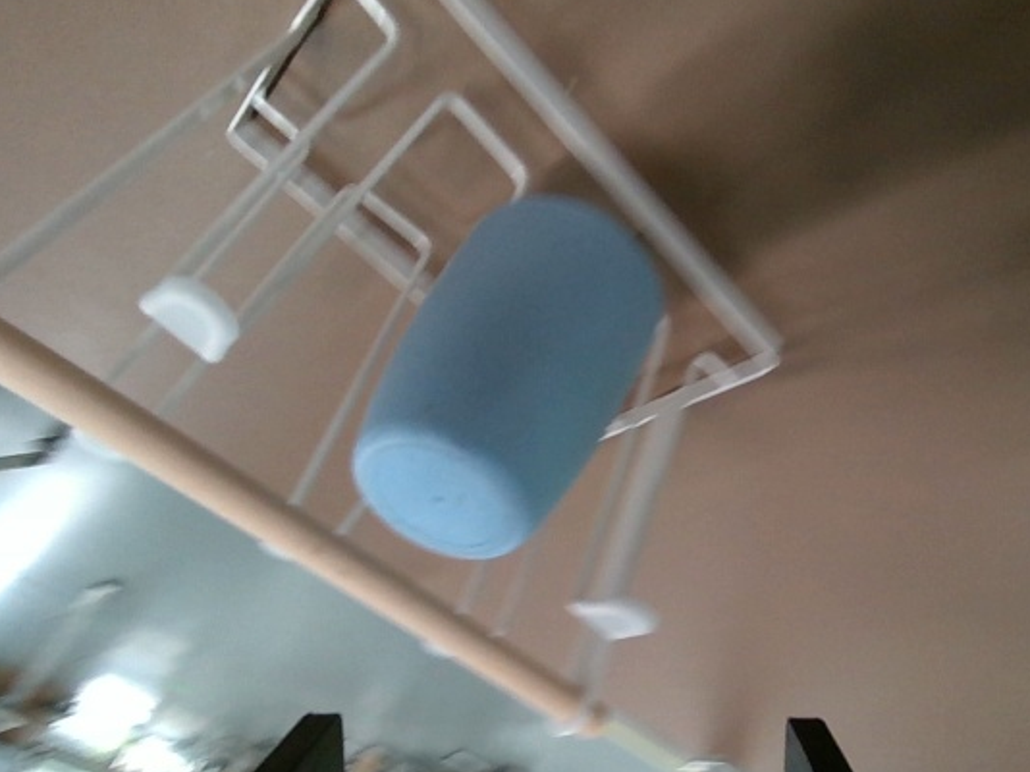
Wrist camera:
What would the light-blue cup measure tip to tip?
Approximately 129 millimeters
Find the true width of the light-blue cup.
Approximately 69 millimeters
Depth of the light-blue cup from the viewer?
Approximately 217 millimeters
